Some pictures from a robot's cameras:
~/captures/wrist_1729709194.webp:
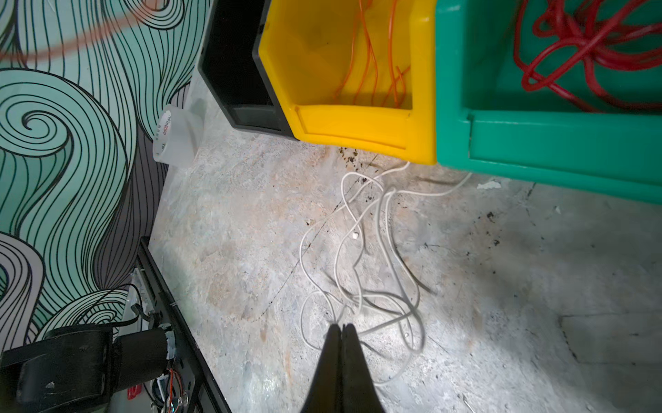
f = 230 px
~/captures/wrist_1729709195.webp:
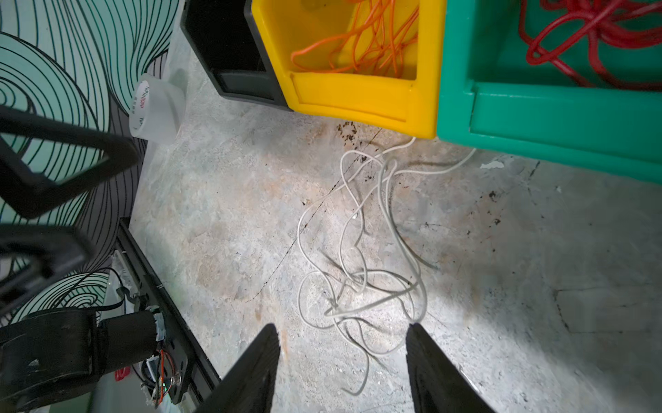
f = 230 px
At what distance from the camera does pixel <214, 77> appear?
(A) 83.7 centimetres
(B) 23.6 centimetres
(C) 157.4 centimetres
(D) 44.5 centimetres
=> (B) 23.6 centimetres
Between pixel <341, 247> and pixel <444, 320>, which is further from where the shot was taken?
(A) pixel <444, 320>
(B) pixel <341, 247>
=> (B) pixel <341, 247>
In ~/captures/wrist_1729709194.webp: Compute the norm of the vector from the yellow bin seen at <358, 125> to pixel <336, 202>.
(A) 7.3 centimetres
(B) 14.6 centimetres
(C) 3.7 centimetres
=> (A) 7.3 centimetres
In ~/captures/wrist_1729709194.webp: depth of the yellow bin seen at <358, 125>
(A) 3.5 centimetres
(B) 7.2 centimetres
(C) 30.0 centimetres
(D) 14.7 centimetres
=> (D) 14.7 centimetres
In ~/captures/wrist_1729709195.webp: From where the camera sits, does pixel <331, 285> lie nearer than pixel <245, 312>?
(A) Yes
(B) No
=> (A) Yes
